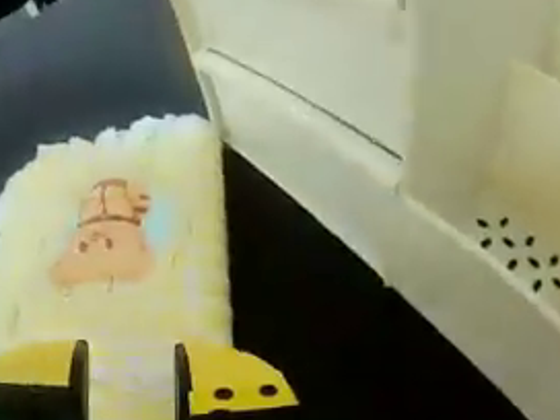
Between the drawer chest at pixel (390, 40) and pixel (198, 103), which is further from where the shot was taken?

Pixel (198, 103) is the farther one.

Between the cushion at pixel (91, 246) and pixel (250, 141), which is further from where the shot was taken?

Pixel (250, 141) is the farther one.

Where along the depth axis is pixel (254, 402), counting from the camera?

Looks like 9cm.

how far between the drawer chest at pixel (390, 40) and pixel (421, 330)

Just about 11cm.

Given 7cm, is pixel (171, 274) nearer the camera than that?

no

